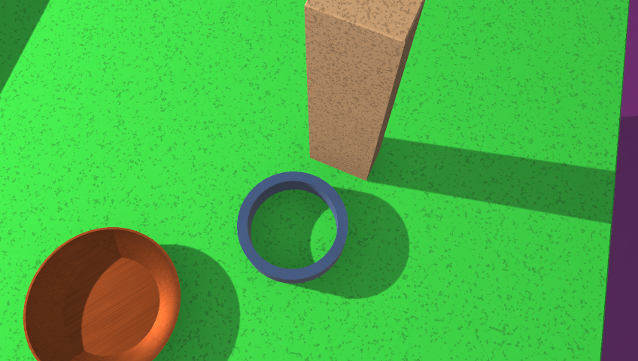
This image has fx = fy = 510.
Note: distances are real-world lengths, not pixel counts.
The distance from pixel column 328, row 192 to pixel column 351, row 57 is 166 mm.
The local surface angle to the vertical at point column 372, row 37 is 0 deg.
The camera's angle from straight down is 19 deg.
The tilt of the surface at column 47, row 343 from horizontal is 42 deg.
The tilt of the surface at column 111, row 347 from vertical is 90 deg.
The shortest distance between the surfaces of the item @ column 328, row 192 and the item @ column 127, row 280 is 56 mm.
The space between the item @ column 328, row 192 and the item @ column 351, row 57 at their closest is 22 mm.
